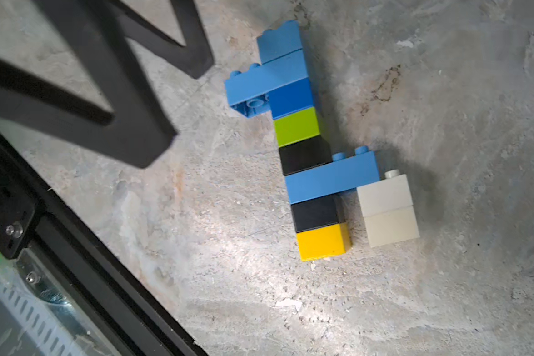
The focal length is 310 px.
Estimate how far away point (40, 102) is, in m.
0.081
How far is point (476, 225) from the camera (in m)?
0.209
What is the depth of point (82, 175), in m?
0.297
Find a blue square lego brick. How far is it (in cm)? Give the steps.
Pixel: (289, 98)
Edges: (270, 105), (311, 91)
Size in the image = sqrt((311 - 270)**2 + (105 - 91)**2) = 43 px
Actual size ~ 3.1 cm
Depth = focal length * actual size / size in the image = 310 * 3.1 / 43 = 22.3 cm
